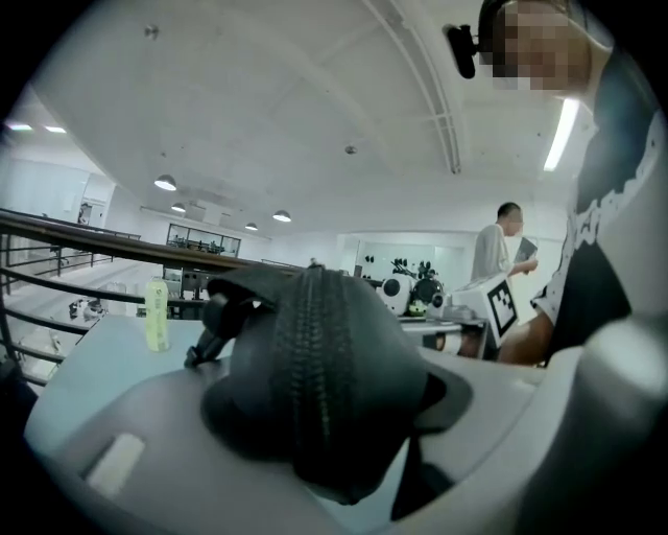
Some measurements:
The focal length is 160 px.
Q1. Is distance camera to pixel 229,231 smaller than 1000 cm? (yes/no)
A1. Yes.

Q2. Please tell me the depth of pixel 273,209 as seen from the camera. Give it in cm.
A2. It's about 615.4 cm away.

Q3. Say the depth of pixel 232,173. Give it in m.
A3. I'd estimate 3.815 m.

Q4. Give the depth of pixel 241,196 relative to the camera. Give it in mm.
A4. The depth is 5185 mm.

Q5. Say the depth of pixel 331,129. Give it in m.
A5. It's about 2.431 m away.

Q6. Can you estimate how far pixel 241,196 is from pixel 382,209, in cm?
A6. I get 520.5 cm.

